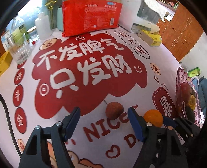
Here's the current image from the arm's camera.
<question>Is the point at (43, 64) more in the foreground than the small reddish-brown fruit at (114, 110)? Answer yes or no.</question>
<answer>no</answer>
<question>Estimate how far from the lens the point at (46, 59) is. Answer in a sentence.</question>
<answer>The point at (46, 59) is at a depth of 0.175 metres.</answer>
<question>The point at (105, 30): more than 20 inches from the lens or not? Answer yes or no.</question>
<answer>no</answer>
